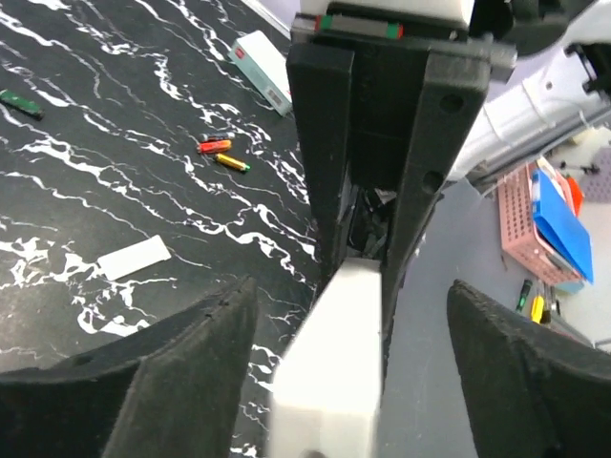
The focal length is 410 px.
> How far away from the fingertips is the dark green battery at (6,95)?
about 414 mm
